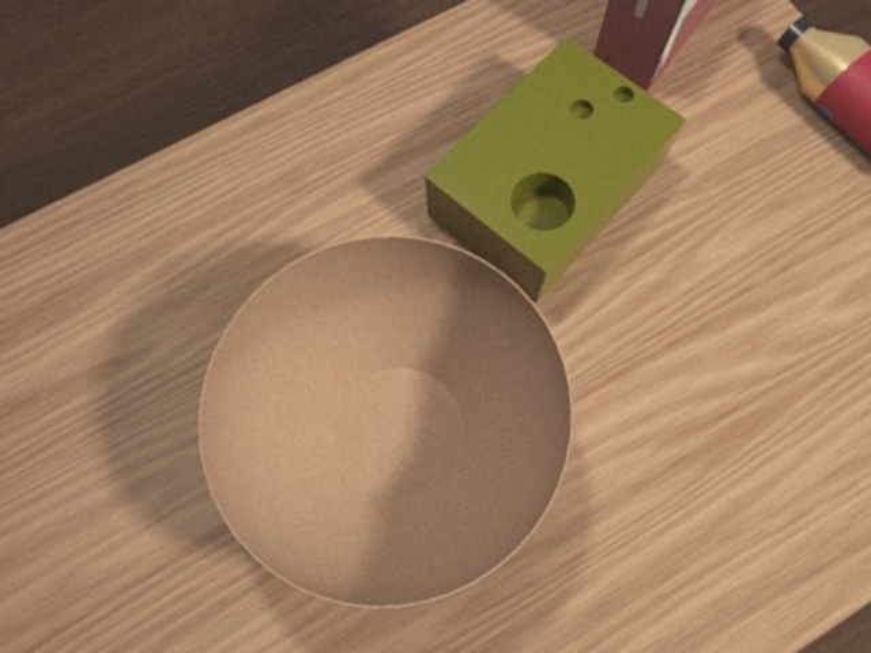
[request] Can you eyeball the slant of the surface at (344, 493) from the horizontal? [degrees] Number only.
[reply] 42
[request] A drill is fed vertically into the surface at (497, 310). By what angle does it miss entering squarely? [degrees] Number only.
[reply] 66
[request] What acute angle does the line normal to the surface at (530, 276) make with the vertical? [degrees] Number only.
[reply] 90
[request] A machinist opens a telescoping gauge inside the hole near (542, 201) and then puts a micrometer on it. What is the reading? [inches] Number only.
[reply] 2.0
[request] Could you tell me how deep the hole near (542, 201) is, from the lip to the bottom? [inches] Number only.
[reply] 1.2
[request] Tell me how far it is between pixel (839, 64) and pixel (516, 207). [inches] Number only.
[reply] 12.1
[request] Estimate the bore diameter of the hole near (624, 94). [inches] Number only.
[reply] 0.7
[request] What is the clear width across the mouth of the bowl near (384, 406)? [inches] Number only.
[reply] 9.4
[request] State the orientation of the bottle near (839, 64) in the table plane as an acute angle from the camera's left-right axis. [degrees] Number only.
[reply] 53
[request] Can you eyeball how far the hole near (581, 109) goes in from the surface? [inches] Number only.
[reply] 0.4
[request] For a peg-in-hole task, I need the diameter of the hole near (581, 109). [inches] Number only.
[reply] 0.7
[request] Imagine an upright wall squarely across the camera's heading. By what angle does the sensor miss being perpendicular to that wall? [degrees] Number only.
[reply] 17
